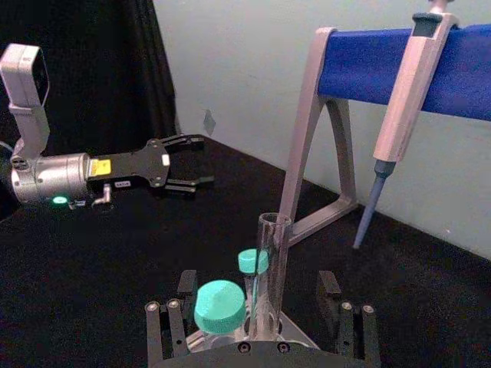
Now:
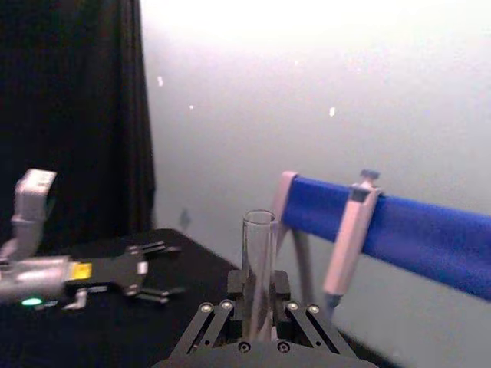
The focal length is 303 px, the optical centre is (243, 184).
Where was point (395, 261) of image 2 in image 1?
[470, 110]
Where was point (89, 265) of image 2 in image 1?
[109, 161]
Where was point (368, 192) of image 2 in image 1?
[439, 20]
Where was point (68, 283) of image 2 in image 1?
[90, 179]
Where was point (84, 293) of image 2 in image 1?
[108, 188]
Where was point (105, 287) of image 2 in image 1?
[129, 182]
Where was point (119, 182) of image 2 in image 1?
[135, 92]
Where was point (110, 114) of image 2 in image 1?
[110, 12]
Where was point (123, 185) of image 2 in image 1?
[139, 94]
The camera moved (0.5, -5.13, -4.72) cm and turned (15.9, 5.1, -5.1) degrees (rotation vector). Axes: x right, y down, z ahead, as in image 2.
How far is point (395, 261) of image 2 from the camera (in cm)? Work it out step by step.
Match in image 1: (470, 110)
Lens distortion: small
Corrected for the turn = (470, 110) rotated by (-15.9, -5.1, 5.1) degrees = (428, 215)
Shift in y = 215 - 261 = -46 px
Pixels from centre = 215 - 184 = 31 px
Depth = (focal length * move down - pixels from centre * move ahead) / shift = (303 * (-5.13) - 31 * (-4.72)) / (-46) = (-1554.39 - (-146.32)) / (-46) = -1408.07 / (-46) = 30.6 cm
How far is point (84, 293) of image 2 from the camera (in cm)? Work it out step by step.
Match in image 1: (108, 188)
Lens distortion: small
Corrected for the turn = (108, 188) rotated by (-15.9, -5.1, 5.1) degrees = (64, 262)
Shift in y = 262 - 293 = -31 px
Pixels from centre = 262 - 184 = 78 px
Depth = (focal length * move down - pixels from centre * move ahead) / shift = (303 * (-5.13) - 78 * (-4.72)) / (-31) = (-1554.39 - (-368.16)) / (-31) = -1186.23 / (-31) = 38.3 cm
